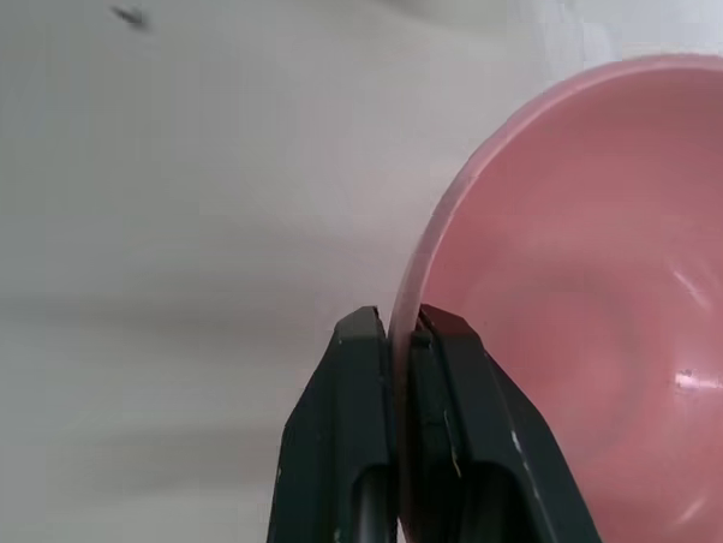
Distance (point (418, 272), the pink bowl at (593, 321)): 3 in
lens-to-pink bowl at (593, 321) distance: 5 in
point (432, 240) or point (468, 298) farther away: point (468, 298)
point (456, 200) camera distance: 3 in
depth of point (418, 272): 3 in
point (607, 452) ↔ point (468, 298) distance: 3 in
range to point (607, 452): 5 in
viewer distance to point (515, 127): 3 in
